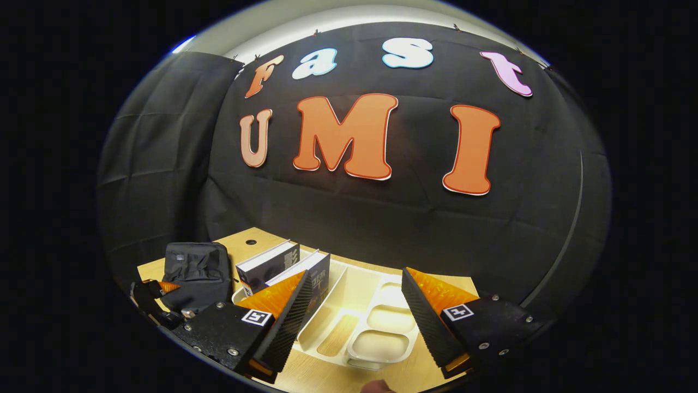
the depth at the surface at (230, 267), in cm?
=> 45.6
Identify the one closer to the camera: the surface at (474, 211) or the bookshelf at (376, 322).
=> bookshelf at (376, 322)
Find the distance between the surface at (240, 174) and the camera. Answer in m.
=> 0.775
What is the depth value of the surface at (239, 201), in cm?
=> 84.8
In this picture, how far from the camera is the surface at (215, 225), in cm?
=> 87.4
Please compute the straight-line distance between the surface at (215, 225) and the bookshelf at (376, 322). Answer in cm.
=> 113.0
